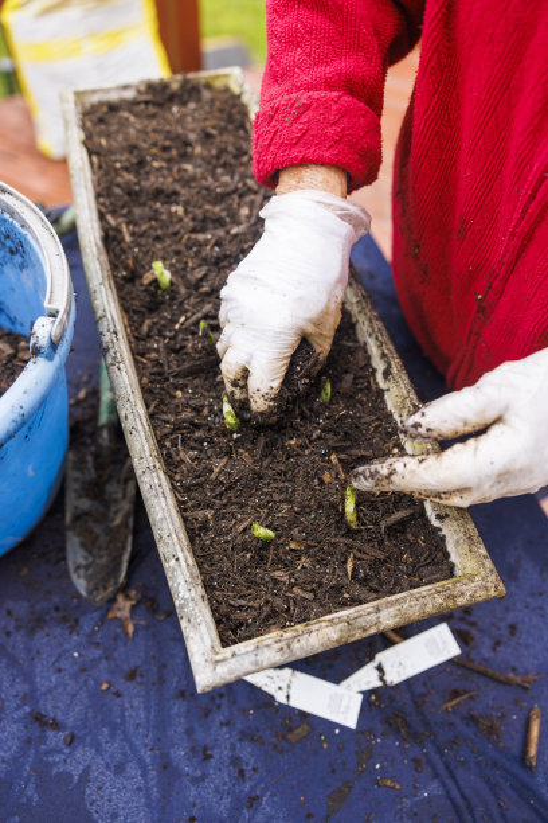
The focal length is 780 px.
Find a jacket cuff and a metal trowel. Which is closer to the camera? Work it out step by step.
Jacket cuff: at (316, 136), depth ≈ 59.0 cm
Metal trowel: at (101, 507), depth ≈ 70.7 cm
Comparison: 59.0 < 70.7
Closer to the camera: jacket cuff
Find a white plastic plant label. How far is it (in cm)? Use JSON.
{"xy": [406, 659], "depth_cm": 65.9}
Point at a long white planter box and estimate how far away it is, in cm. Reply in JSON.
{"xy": [161, 494], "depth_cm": 56.0}
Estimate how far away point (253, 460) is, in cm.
61.7
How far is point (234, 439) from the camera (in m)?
0.628
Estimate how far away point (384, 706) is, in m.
0.638
